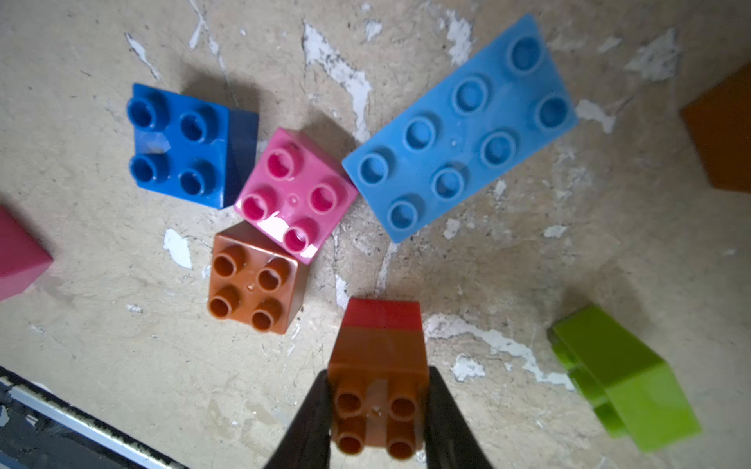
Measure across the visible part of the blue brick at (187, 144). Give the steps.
Real size ≈ 3.1 cm
Endpoints: (175, 197), (199, 99)
Apparent size = sqrt((199 - 175)^2 + (197 - 99)^2) = 101 px
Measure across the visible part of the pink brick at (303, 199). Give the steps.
Real size ≈ 3.1 cm
Endpoints: (256, 165), (338, 224)
Apparent size = sqrt((338 - 256)^2 + (224 - 165)^2) = 101 px
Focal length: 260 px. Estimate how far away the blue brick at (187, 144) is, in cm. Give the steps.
Depth = focal length * real size / apparent size = 260 * 3.1 / 101 = 8.0 cm
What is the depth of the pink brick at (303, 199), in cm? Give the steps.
Depth = focal length * real size / apparent size = 260 * 3.1 / 101 = 8.0 cm
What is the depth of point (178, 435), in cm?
15.3
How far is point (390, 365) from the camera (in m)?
0.083
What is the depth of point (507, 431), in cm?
13.3
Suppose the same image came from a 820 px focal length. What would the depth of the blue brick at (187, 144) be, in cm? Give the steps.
Depth = focal length * real size / apparent size = 820 * 3.1 / 101 = 25.2 cm
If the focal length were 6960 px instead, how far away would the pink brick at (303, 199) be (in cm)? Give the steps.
Depth = focal length * real size / apparent size = 6960 * 3.1 / 101 = 213.6 cm
